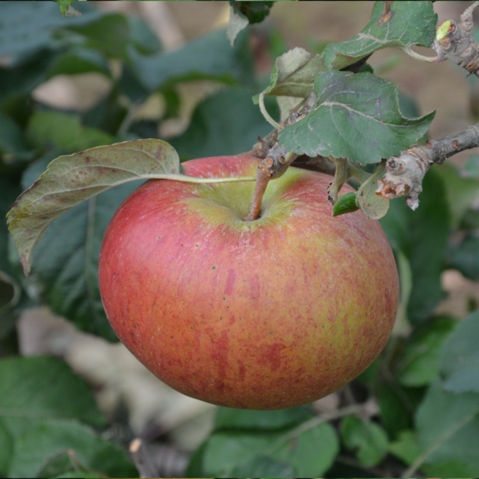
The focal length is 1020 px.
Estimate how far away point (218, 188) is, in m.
0.30
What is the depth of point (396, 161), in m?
0.25
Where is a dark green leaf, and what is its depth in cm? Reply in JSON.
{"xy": [84, 185], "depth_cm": 28.9}
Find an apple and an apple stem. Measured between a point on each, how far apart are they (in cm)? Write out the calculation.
Apple: pixel (247, 287), depth: about 26.4 cm
Apple stem: pixel (258, 192), depth: about 28.3 cm
Gap in the image plane: about 2.5 cm
Depth gap = 28.3 - 26.4 = 1.9 cm
Straight-line distance = sqrt(gap in the image plane^2 + depth gap^2) = sqrt(2.5^2 + 1.9^2) = 3.1 cm
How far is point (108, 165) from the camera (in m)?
0.29
